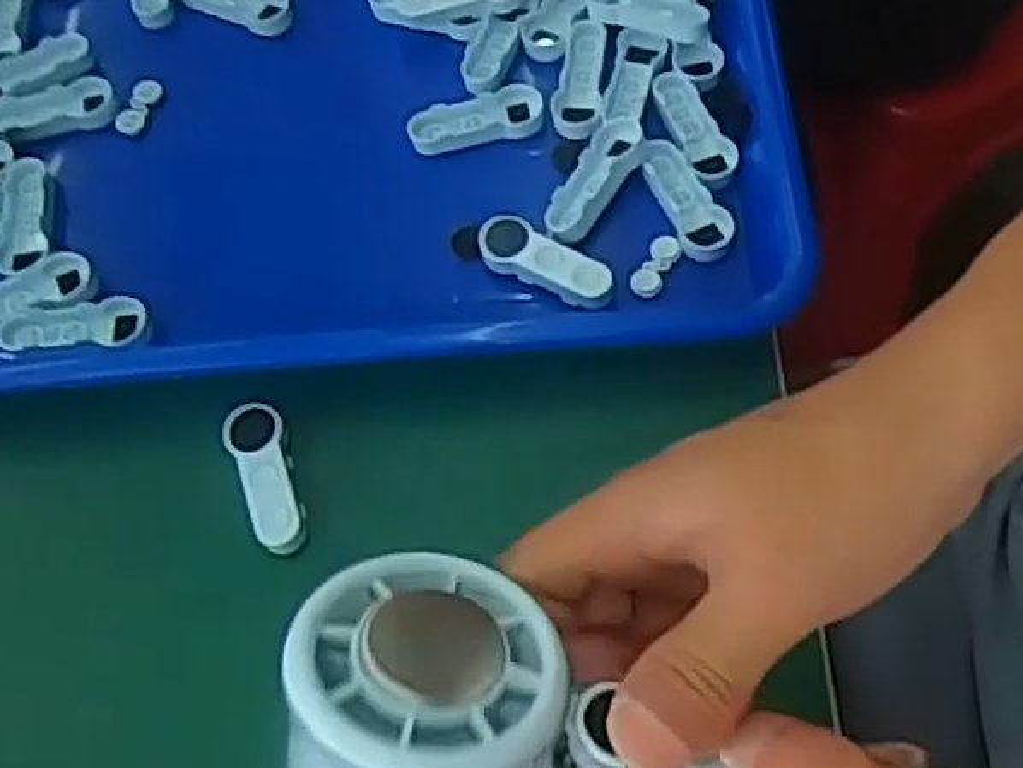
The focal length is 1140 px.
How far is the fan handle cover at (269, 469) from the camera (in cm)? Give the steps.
Edge pixels: (243, 403), (293, 554)
True size ≈ 5.1 cm
Size in pixels = √((293 - 243)² + (554 - 403)²) = 159 px
Depth = focal length × true size / size in pixels = 1140 × 5.1 / 159 = 36.6 cm
